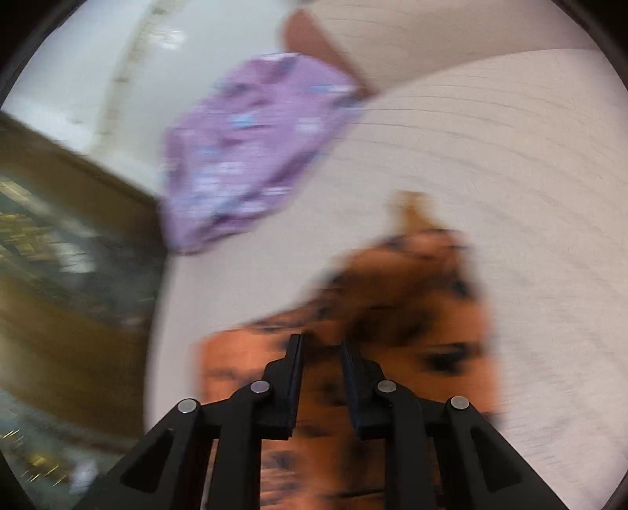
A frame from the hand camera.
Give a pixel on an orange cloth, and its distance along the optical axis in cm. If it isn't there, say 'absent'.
(393, 334), 11.4 cm

